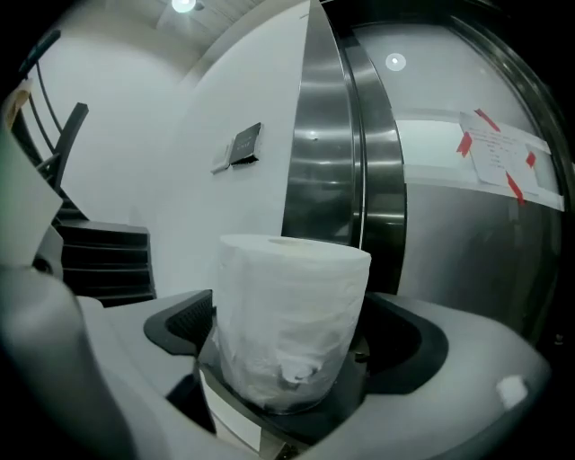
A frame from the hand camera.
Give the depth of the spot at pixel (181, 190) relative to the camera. 0.515 m.
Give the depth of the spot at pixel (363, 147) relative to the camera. 0.306 m.
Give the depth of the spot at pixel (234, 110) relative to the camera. 0.362 m.
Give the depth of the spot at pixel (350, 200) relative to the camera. 0.118 m.
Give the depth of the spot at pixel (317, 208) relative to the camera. 0.135 m.
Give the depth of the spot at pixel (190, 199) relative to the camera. 0.442 m.
